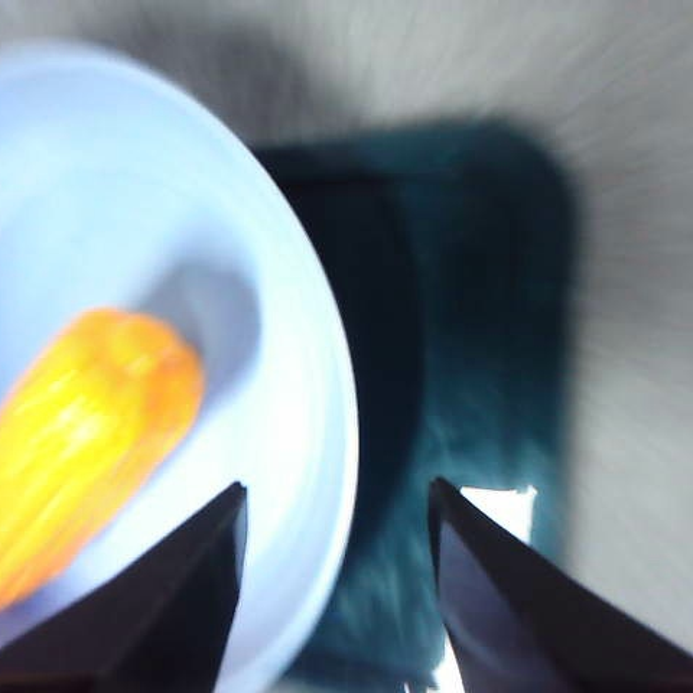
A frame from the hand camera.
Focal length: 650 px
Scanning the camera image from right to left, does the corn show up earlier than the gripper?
no
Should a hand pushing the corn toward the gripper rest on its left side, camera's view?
yes
